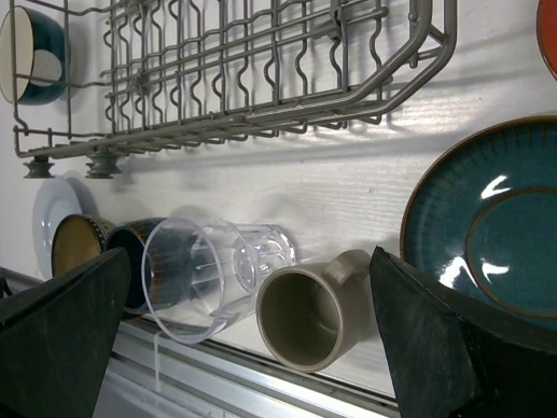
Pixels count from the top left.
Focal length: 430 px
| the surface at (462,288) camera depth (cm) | 25 |
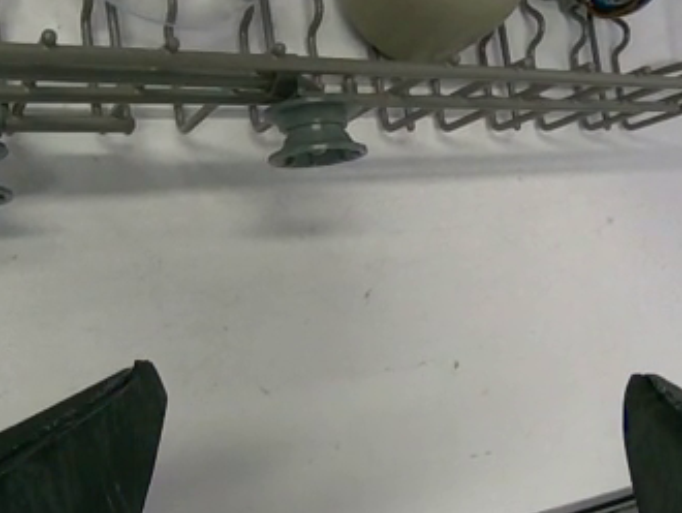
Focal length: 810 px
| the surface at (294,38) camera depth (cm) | 33 |
